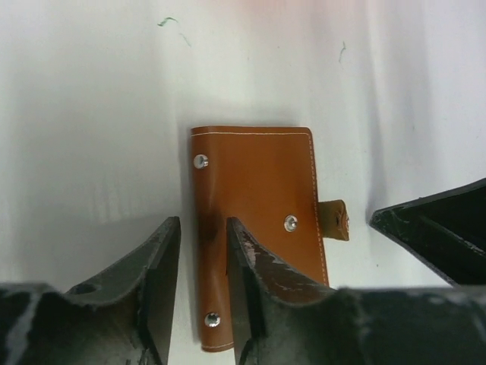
the wallet at x=254, y=163 lateral offset (cm; count left as positive):
-2.6
estimated depth of the wallet at x=254, y=163 (cm):
15.7
